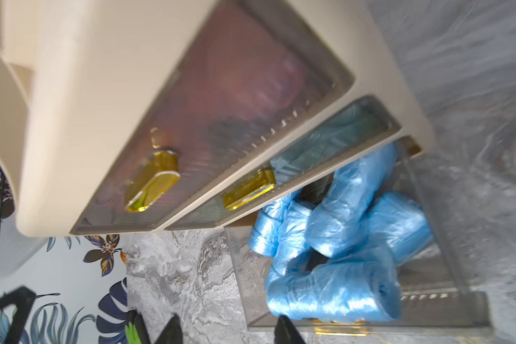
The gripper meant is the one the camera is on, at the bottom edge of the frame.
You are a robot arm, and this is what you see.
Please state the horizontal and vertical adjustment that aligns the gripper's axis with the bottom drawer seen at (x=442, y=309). Right 172 mm / down 75 mm.
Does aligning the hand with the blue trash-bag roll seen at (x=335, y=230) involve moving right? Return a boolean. True
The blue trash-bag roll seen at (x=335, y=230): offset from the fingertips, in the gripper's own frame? Right 84 mm / down 21 mm / forward 99 mm.
